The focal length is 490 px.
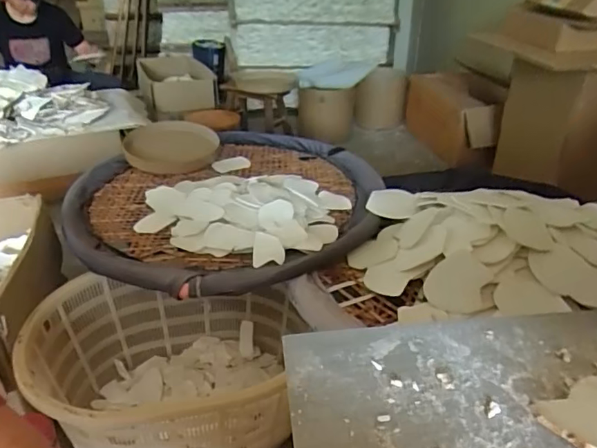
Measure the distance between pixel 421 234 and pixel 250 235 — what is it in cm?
38.5

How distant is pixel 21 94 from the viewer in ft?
7.285

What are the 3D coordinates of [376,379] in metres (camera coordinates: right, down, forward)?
(0.076, 0.152, 0.482)

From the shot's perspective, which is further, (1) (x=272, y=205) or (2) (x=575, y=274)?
(1) (x=272, y=205)

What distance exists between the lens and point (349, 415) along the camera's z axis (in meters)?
0.446

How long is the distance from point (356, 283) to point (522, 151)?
97.2 cm

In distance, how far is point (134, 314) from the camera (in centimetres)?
119.6

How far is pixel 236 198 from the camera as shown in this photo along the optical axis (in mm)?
1255

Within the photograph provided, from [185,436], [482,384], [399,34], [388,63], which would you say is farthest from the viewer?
[388,63]

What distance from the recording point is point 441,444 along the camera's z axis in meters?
0.418

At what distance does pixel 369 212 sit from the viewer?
122.2 centimetres

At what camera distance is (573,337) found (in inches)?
20.46

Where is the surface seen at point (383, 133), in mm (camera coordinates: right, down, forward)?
(474, -506, 2746)

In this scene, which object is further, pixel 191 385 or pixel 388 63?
pixel 388 63

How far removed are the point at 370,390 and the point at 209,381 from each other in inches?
29.50

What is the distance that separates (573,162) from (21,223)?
5.513 feet

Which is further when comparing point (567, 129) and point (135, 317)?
point (567, 129)

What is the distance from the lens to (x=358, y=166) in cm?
159.3

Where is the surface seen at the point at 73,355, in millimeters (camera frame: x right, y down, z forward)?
(-509, 298, 1100)

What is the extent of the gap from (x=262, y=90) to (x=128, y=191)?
135.9 cm

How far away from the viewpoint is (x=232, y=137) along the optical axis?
74.09 inches

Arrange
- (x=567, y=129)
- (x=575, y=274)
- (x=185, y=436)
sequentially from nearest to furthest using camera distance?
(x=185, y=436), (x=575, y=274), (x=567, y=129)

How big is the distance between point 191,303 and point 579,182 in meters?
1.320
